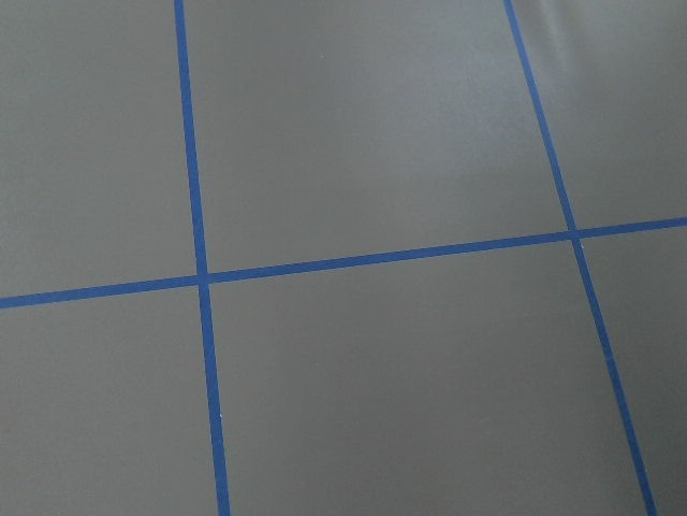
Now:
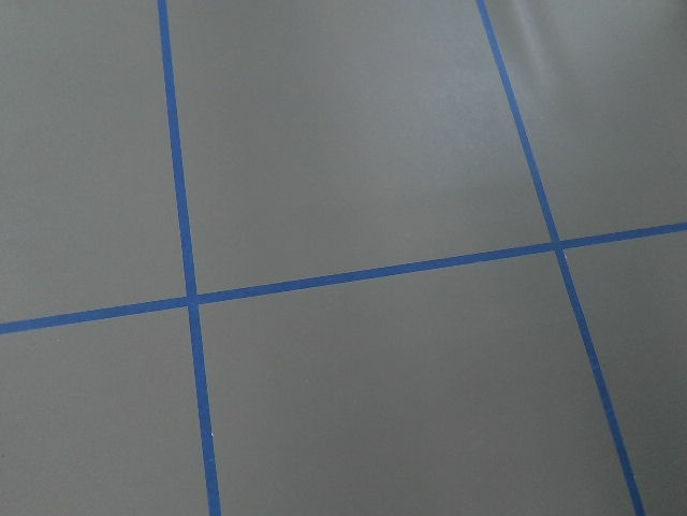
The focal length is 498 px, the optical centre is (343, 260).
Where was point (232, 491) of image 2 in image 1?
[240, 473]
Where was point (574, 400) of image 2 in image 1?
[587, 391]
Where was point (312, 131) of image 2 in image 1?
[328, 110]
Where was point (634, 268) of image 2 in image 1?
[651, 259]
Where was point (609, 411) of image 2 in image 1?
[622, 403]
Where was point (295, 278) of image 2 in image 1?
[308, 260]
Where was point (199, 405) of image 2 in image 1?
[208, 386]
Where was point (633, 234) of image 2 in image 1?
[651, 226]
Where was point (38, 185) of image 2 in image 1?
[46, 157]
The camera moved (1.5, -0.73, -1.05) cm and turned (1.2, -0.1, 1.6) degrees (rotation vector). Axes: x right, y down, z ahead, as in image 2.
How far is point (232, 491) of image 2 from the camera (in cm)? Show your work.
In image 1: (240, 473)
Lens distortion: small
With the camera's turn undone = (240, 473) rotated by (-1.2, 0.1, -1.6) degrees = (246, 488)
Disparity in x = 246 - 232 = 14 px
Pixels from centre = 246 - 343 = -97 px
Depth = (focal length * move right - pixels from centre * move ahead) / disparity = (498 * 1.5 - (-97) * (-1.05)) / 14 = (747 - 101.85) / 14 = 645.15 / 14 = 46.1 cm
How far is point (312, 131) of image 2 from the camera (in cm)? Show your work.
In image 1: (328, 110)
Lens distortion: small
With the camera's turn undone = (328, 110) rotated by (-1.2, 0.1, -1.6) degrees = (325, 122)
Disparity in x = 325 - 312 = 13 px
Pixels from centre = 325 - 343 = -18 px
Depth = (focal length * move right - pixels from centre * move ahead) / disparity = (498 * 1.5 - (-18) * (-1.05)) / 13 = (747 - 18.9) / 13 = 728.1 / 13 = 56.0 cm
